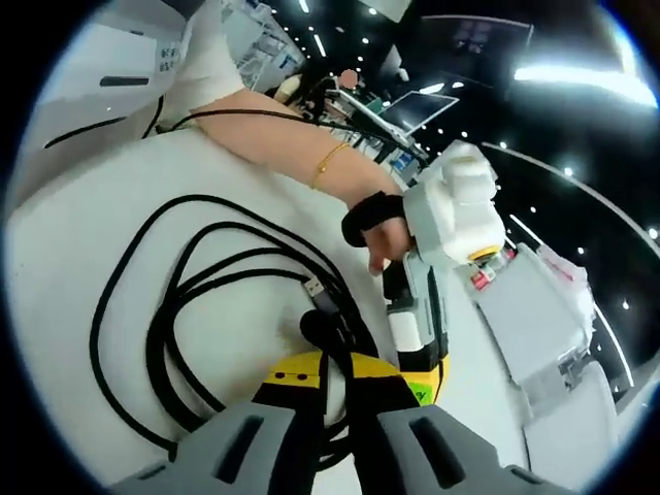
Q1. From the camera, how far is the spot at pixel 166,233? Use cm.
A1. 10.2

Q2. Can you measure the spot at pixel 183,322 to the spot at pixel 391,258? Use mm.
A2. 153

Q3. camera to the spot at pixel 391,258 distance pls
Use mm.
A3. 176

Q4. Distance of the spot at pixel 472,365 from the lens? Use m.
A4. 0.278

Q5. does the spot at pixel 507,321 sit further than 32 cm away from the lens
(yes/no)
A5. yes

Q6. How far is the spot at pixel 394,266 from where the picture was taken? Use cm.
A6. 16.9

